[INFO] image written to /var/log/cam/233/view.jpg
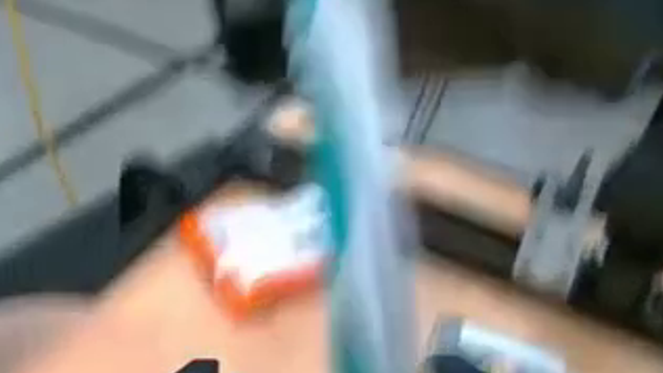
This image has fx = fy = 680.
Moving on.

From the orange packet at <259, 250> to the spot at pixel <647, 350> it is 329 mm.
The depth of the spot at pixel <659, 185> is 536 mm.
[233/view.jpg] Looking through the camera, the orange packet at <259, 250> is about 553 mm away.
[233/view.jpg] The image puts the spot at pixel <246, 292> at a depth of 521 mm.
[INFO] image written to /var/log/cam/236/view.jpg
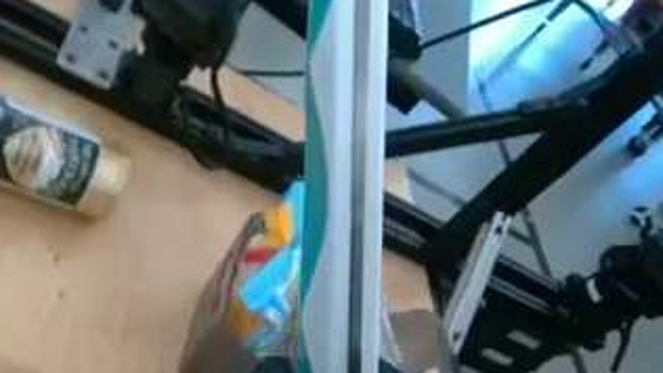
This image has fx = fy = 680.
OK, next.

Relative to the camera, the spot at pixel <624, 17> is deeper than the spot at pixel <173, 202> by 4351 mm.
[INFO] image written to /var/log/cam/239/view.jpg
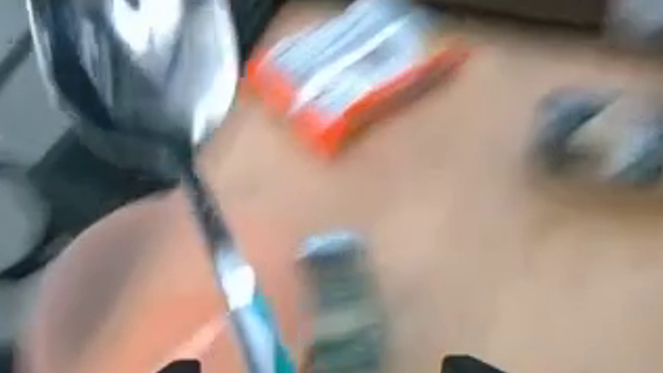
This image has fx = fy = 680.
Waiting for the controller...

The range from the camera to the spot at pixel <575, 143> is 484 mm.
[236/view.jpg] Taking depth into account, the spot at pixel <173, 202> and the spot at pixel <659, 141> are 5067 mm apart.
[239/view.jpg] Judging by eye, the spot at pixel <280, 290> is 413 mm from the camera.
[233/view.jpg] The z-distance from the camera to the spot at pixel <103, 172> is 2110 mm.
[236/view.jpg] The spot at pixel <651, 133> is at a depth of 4937 mm.
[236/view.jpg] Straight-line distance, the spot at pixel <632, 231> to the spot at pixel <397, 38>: 3467 mm.
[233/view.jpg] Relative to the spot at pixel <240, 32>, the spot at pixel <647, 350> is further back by 393 mm.
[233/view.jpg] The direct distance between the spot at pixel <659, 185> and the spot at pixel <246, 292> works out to 319 mm.
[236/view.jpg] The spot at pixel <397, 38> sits 931 mm from the camera.
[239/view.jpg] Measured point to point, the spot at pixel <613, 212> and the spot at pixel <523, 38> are 178 mm apart.
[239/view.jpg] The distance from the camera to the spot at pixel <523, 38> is 594 mm.
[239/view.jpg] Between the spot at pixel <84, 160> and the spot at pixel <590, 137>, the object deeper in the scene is the spot at pixel <84, 160>.
